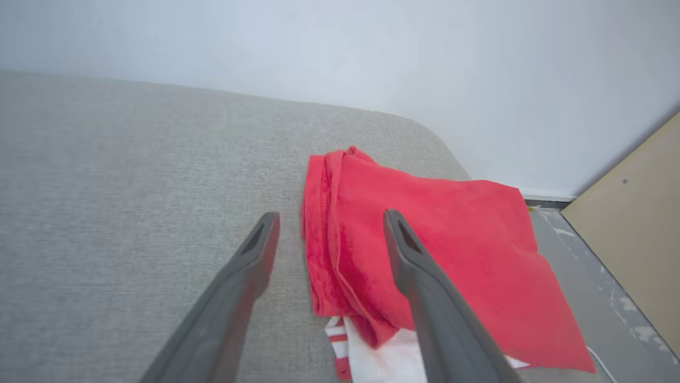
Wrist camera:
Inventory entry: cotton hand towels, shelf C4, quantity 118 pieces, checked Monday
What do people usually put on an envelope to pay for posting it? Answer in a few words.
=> A postage stamp
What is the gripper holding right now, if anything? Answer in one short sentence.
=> The gripper's fingers are open and not holding anything.
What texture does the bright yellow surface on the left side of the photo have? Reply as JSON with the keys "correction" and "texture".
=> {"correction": "The surface on the left is grey, not bright yellow.", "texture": "finely woven or speckled"}
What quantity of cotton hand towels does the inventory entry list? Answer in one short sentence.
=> The entry lists 118 pieces.
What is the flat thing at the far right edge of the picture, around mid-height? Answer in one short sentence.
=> It is a flat tan panel.
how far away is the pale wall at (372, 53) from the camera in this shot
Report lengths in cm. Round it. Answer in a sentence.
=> From the look of it, the pale wall at (372, 53) is 45 cm from the camera.
